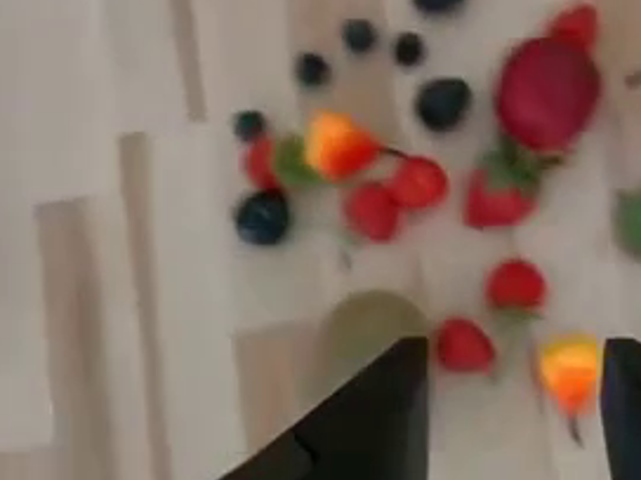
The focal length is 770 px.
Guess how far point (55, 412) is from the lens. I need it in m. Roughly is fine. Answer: 0.38 metres
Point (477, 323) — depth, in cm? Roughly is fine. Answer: 34 centimetres
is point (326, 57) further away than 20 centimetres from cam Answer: yes
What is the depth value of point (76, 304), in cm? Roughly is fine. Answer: 38 centimetres
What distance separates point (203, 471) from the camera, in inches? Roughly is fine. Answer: 14 inches
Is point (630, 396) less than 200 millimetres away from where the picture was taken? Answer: yes
